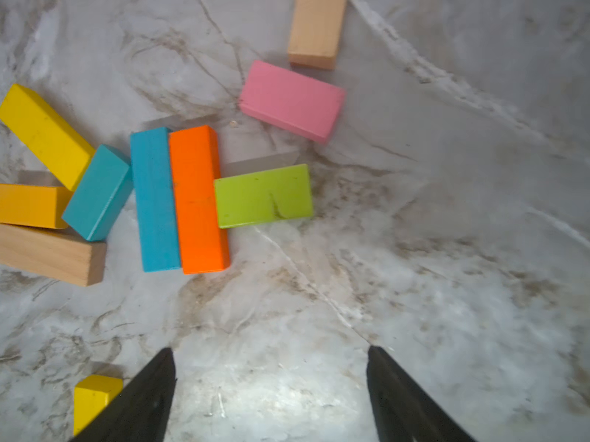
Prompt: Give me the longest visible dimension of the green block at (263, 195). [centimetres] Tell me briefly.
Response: The span of the green block at (263, 195) along its longest direction is 5.9 cm.

